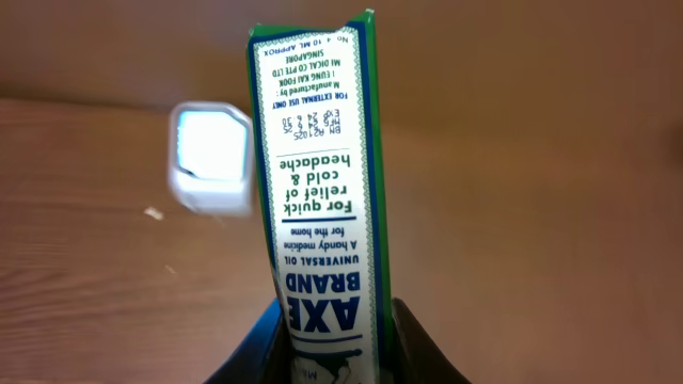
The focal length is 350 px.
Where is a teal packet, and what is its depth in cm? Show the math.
Location: (312, 65)
Endpoints: (262, 203), (383, 195)
Span in the image = sqrt((383 - 262)^2 + (203 - 195)^2) = 121 px
Real span ≈ 2.4 cm
Depth = focal length * real span / span in the image = 350 * 2.4 / 121 = 6.9 cm
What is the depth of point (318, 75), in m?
0.066
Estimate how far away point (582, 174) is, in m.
0.529
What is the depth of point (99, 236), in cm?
45.3
